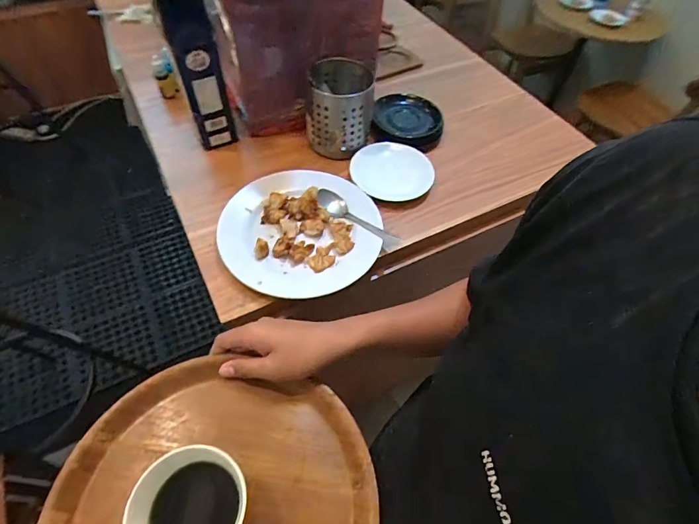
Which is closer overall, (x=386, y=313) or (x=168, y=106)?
(x=386, y=313)

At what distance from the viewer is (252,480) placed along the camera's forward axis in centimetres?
38.1

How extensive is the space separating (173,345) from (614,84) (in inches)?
89.14

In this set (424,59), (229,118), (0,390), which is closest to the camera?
(229,118)

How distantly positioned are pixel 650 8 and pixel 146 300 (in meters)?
2.34

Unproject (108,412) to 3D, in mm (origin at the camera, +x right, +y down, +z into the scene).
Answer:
(-246, 154, 393)

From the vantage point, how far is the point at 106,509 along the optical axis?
1.172 ft

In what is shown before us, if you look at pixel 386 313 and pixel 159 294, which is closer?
pixel 386 313

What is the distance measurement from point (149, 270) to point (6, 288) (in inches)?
21.44

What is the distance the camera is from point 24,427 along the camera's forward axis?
134.8cm

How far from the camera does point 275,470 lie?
0.39 meters

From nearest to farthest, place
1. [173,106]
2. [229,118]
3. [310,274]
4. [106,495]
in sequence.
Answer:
[106,495]
[310,274]
[229,118]
[173,106]

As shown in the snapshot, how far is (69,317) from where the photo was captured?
155.9cm

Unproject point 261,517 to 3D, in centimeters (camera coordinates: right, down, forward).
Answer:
(-8.4, 24.4, 36.7)

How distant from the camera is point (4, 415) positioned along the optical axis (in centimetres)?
134.9

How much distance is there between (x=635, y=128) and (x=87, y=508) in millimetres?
2456

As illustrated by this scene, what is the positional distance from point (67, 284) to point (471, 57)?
1.80 m

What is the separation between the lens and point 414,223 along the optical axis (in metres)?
0.64

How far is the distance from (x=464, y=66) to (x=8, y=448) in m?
1.58

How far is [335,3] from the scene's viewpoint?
59.7 centimetres

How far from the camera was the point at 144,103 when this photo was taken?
0.78 m

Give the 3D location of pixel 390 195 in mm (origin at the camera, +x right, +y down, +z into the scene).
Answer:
(75, -122, 706)

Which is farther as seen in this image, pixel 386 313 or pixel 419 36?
pixel 419 36
